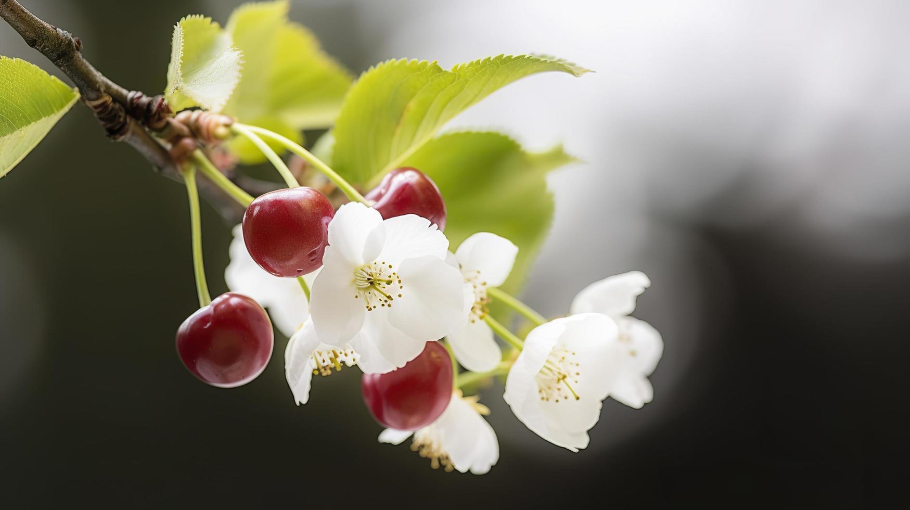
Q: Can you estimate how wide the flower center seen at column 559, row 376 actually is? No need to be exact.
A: 1 centimeter
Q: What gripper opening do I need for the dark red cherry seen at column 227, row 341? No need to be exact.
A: 2 centimeters
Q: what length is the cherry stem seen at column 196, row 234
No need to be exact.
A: 3 centimeters
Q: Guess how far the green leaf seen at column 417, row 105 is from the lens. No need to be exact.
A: 19 centimeters
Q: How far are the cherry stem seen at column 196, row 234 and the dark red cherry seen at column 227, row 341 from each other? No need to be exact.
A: 3 centimeters
